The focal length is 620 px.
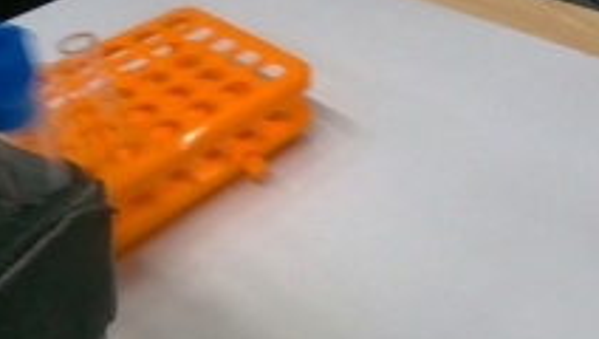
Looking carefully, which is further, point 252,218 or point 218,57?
point 218,57

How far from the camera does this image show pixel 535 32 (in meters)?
0.46

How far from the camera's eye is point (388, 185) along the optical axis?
1.076 ft

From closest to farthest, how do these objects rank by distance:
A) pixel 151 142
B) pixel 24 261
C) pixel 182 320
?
pixel 24 261
pixel 182 320
pixel 151 142

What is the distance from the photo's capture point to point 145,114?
1.064 ft

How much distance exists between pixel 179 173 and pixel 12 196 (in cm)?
16.6

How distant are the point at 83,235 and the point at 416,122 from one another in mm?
304

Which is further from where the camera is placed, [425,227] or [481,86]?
[481,86]

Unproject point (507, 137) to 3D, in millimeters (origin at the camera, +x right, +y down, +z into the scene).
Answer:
(120, -19, 347)

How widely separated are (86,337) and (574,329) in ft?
0.74

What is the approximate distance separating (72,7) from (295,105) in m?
0.29

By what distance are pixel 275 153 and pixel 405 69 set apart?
0.377 feet

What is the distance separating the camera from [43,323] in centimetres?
7.3

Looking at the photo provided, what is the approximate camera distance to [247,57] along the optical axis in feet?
1.21

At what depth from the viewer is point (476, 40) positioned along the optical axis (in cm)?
42.6

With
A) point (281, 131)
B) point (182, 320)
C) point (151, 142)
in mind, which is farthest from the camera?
point (281, 131)

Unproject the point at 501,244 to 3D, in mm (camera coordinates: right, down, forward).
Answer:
(97, 36, 289)

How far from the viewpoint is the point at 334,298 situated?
10.93 inches

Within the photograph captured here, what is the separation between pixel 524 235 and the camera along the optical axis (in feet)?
0.95

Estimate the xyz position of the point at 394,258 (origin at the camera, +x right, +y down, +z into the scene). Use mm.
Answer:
(45, 42, 290)

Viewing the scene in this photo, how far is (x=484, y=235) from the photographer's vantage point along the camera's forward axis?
0.29 metres

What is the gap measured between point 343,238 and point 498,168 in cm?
9.7

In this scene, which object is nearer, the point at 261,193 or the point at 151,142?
the point at 151,142
